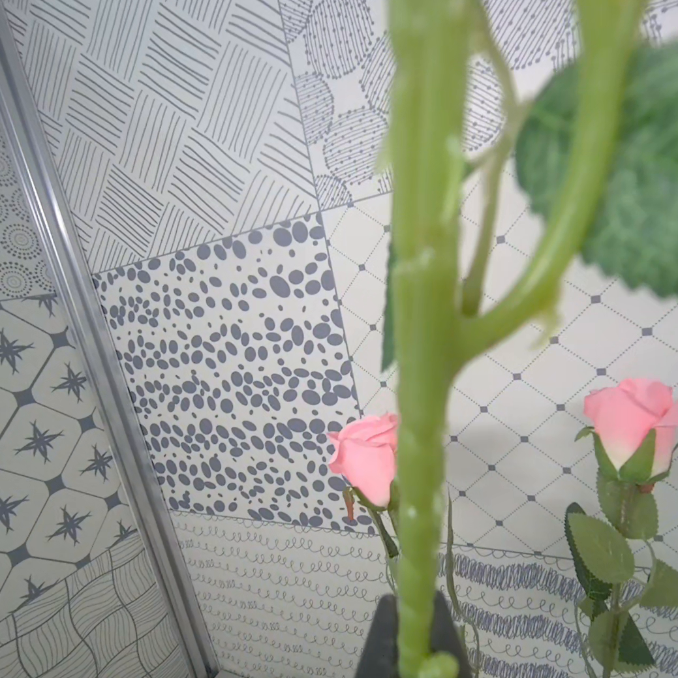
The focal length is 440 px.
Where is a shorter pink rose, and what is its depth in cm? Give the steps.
Position in the image: (629, 410)
Edge pixels: (613, 463), (652, 379)
Apparent size = √((652 − 613)² + (463 − 379)²) = 93 px
Actual size ≈ 5.0 cm
Distance = focal length × actual size / apparent size = 440 × 5.0 / 93 = 23.7 cm
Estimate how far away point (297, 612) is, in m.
0.606
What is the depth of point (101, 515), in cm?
61.4
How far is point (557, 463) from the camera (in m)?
0.394
